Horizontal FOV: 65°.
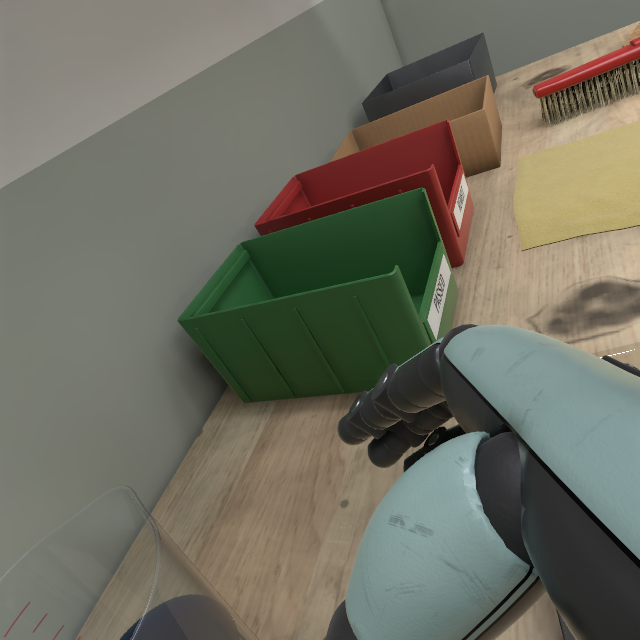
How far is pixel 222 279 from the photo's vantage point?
1.808ft

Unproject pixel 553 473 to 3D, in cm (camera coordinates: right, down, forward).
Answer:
(3.3, 2.2, 7.1)

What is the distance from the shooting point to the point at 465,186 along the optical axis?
2.074 ft

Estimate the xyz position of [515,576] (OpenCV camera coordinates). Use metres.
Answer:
(0.031, 0.040, 0.079)

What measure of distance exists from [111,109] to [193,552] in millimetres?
441

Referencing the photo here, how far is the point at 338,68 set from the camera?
1.050 meters

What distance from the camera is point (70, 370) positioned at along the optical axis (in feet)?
1.437

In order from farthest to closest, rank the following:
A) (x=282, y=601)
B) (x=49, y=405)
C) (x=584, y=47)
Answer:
1. (x=584, y=47)
2. (x=49, y=405)
3. (x=282, y=601)

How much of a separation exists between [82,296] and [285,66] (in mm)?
594

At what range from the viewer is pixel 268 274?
613 mm

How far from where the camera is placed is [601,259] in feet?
1.573

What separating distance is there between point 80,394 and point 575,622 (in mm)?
452

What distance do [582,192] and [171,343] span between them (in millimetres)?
503

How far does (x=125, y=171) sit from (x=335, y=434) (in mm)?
347

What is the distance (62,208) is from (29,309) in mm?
102

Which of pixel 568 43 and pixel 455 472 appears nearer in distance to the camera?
pixel 455 472

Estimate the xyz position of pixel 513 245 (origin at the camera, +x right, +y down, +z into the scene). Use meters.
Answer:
(0.219, -0.084, 0.565)

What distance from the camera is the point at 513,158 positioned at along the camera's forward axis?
748 mm

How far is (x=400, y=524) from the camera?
3.48 inches

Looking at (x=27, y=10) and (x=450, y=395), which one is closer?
(x=450, y=395)

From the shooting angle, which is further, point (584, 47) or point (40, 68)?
point (584, 47)

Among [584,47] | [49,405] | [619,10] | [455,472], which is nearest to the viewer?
[455,472]

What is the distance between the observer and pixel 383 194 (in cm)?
54.6
